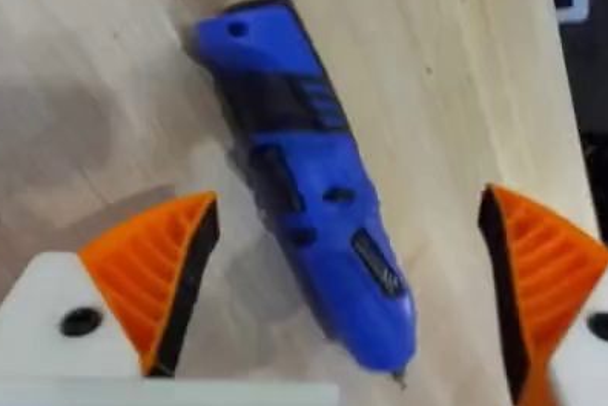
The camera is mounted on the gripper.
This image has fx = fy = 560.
width of the screwdriver near <309, 177> in scene	2.0 inches.
